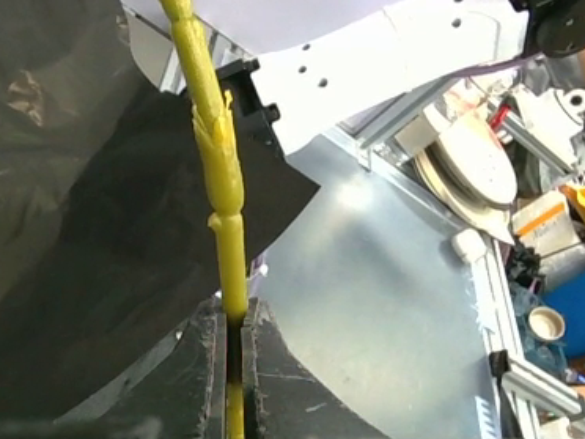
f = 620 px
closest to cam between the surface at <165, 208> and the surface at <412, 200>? The surface at <165, 208>
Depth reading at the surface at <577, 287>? 303.6 centimeters
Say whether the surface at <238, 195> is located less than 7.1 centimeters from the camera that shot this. No
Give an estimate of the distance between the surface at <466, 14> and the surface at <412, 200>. 46.6 centimeters
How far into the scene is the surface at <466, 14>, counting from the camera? 44.6 centimeters
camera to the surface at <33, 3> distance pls 56.1 centimeters
